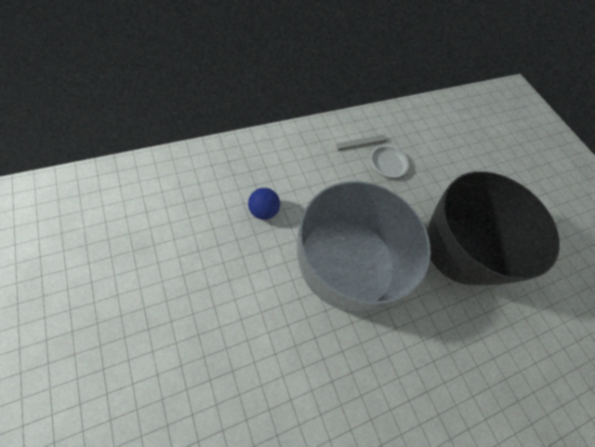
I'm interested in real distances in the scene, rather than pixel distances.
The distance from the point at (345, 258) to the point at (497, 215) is 22.8 centimeters.
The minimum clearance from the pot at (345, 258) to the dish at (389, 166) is 8.7 centimeters.
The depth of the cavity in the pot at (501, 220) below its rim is 8.3 centimeters.
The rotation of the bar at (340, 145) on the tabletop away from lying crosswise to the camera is 18°.
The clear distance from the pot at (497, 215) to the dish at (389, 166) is 7.6 centimeters.
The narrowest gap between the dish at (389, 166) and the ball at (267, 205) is 16.2 centimeters.
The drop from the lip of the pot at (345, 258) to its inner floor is 7.7 centimeters.
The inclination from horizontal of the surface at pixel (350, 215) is 74°.
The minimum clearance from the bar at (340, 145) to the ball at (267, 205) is 14.0 centimeters.
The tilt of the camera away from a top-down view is 28°.
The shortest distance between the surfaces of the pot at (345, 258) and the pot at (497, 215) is 2.5 centimeters.
